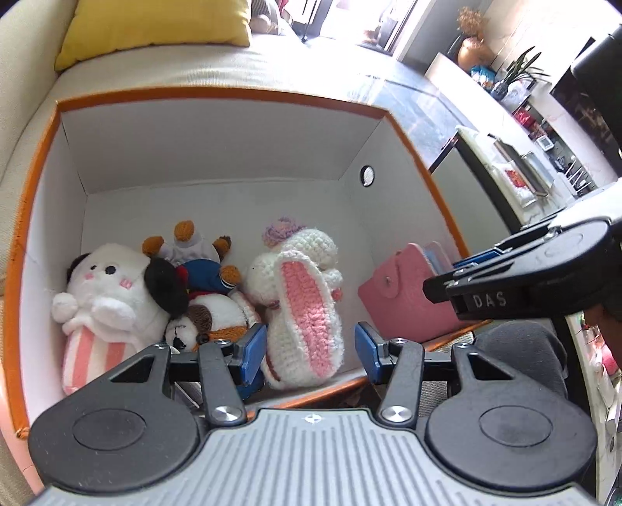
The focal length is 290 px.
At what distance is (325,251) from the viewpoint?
189 millimetres

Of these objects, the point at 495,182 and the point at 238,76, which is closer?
the point at 238,76

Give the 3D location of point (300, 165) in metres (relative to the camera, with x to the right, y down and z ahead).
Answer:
(-0.015, -0.097, 0.274)

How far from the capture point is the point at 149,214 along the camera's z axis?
221mm

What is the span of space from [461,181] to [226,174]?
65.1cm

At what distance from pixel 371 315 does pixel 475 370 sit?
171mm

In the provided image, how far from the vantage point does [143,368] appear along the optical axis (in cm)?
7.8

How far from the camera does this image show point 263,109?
0.663 feet

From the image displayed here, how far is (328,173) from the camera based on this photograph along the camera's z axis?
29.8 cm

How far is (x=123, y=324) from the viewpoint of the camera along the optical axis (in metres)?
0.128

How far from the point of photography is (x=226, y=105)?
18.6cm

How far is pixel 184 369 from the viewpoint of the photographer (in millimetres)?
85

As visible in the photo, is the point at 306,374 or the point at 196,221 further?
the point at 196,221

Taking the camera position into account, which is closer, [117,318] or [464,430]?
[464,430]

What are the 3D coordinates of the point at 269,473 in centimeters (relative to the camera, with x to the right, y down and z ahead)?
(-0.8, 3.8, 4.2)

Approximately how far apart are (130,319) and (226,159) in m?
0.162

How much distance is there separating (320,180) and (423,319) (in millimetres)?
180
